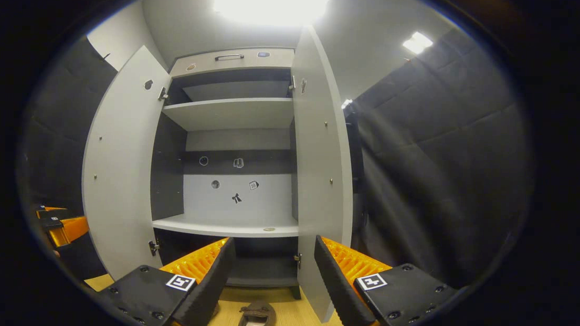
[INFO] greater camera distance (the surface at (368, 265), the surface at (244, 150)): surface at (244, 150)
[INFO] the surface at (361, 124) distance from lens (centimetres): 128.9
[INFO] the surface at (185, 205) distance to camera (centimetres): 63.0
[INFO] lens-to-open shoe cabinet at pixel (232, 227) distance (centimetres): 47.8
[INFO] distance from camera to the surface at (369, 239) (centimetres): 107.5
